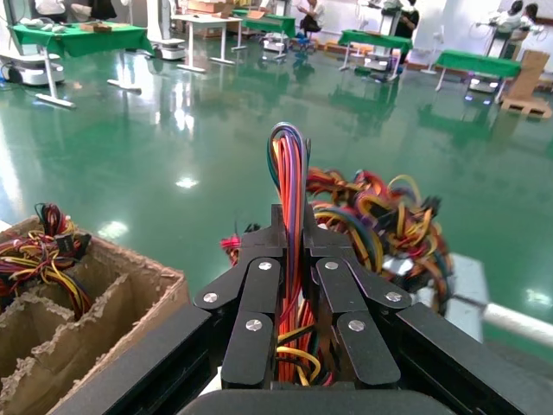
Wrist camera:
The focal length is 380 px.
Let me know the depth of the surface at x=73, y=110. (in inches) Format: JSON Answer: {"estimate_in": 137.5}
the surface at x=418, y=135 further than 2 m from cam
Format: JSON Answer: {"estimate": true}
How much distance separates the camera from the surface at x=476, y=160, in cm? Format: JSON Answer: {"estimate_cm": 340.6}
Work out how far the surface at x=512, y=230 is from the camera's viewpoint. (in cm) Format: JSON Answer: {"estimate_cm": 249.8}
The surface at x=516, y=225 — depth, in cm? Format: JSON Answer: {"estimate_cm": 255.4}
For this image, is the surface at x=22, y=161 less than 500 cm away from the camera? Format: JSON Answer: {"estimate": true}
